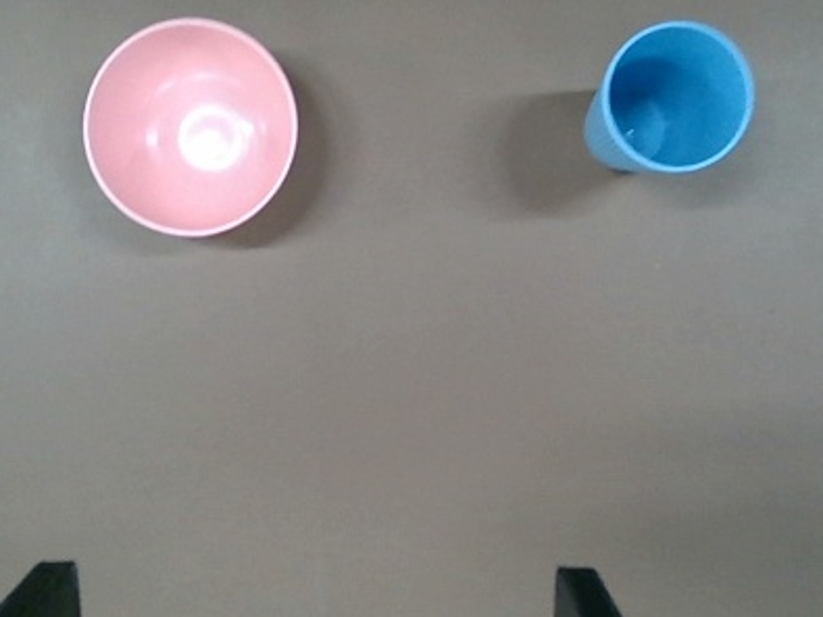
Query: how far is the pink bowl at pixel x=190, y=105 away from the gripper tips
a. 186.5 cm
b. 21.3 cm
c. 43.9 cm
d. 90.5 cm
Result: c.
